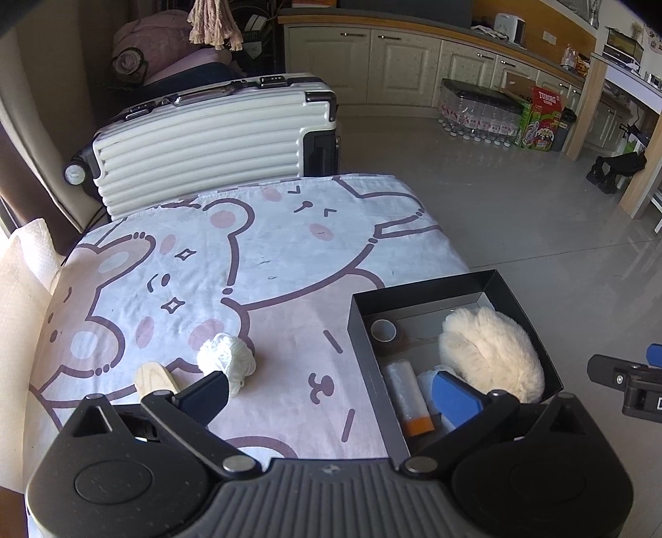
The distance between the lens and the brown tape roll @ (385,331) is 34.4cm.
The z-distance from the camera to the white ribbed suitcase @ (206,140) is 46.3cm.
The camera is separated from the black box @ (493,280) by 36.2cm.
In this photo, of the fluffy cream plush @ (493,355) and the point at (144,179), the more distant one is the point at (144,179).
The distance from the camera to the point at (526,377) is 26.1cm.
Along the camera's viewing axis, the point at (426,389) is 30.0cm out.
The z-distance from the camera to the white yarn ball @ (227,359) is 29.7cm.
Seen from the camera, the point at (267,232) lies further off than the point at (367,346) by about 18.8cm.
